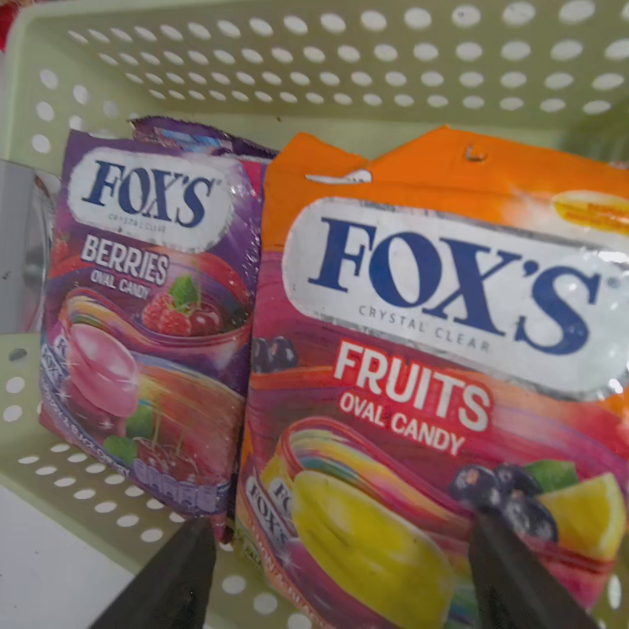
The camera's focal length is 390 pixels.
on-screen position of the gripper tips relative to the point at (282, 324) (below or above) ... below
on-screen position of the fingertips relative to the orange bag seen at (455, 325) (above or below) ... below
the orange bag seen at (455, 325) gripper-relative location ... 0.034 meters right; 0.039 meters up; 0.025 meters forward
